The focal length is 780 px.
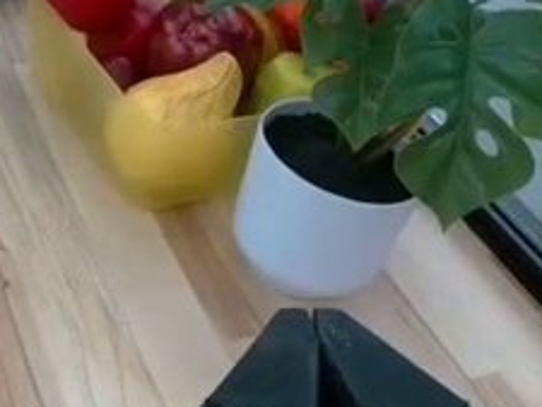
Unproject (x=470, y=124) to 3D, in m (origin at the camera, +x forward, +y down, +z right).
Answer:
(0.326, -0.033, 0.082)

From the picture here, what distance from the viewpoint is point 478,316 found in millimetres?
489

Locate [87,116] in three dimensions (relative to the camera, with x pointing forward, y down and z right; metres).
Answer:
(0.485, -0.054, -0.115)

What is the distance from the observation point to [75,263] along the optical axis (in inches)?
16.49

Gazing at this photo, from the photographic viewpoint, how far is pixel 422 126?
0.417 m

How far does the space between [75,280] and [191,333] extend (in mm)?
67

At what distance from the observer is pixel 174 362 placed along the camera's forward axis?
0.388m

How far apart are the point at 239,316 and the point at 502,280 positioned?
198 millimetres

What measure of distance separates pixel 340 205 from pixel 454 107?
0.297ft

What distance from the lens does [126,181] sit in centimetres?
47.0

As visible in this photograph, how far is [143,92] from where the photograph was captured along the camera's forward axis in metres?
0.463

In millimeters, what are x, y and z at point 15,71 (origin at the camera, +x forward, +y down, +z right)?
(543, -93, -180)

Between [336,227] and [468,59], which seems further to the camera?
[336,227]

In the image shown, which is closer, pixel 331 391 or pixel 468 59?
pixel 331 391

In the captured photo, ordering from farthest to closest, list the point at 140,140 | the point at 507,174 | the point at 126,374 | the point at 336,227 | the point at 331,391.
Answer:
the point at 140,140, the point at 336,227, the point at 126,374, the point at 507,174, the point at 331,391

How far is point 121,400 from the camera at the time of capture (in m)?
0.361

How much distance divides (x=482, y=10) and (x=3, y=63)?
348 mm

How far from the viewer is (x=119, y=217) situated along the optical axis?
459 mm

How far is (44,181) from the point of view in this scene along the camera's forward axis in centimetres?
46.4

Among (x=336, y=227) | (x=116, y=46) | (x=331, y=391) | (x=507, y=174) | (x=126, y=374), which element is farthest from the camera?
(x=116, y=46)

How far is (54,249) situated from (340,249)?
0.509ft

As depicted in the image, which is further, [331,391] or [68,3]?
[68,3]

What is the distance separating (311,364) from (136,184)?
1.284ft
